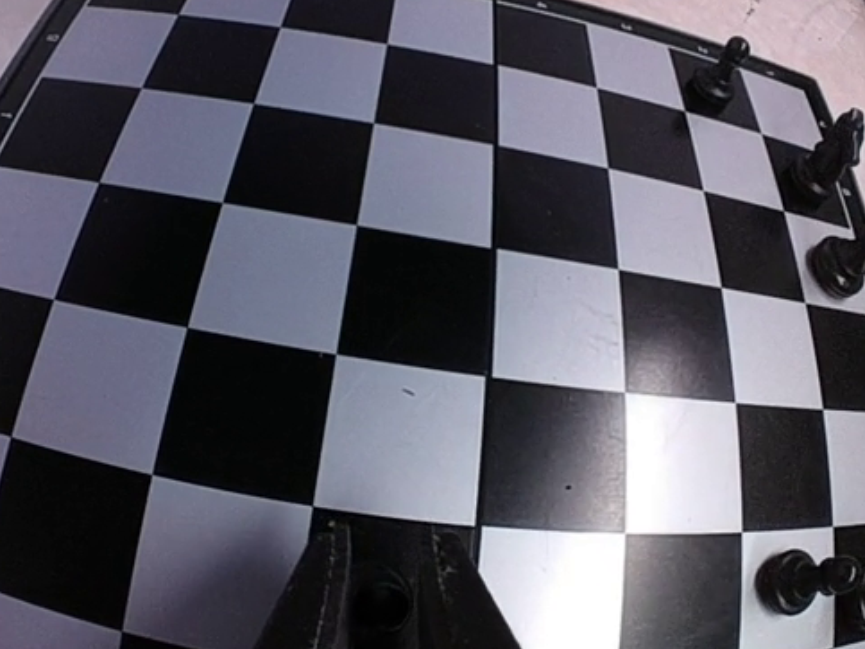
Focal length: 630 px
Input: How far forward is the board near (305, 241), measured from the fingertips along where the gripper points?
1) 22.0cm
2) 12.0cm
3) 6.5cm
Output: 3
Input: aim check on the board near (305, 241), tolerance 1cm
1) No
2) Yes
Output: 1
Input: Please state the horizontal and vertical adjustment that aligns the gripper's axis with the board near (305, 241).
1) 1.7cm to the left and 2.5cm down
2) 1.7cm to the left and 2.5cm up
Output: 2
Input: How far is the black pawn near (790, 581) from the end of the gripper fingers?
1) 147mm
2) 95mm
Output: 2
